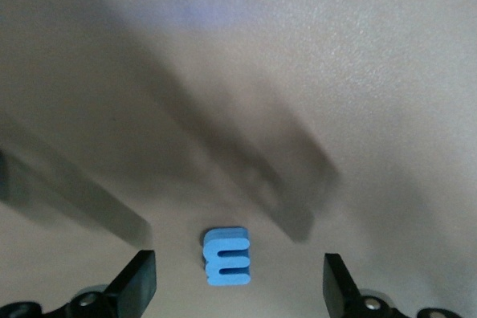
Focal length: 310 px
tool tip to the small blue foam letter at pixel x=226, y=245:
2 centimetres
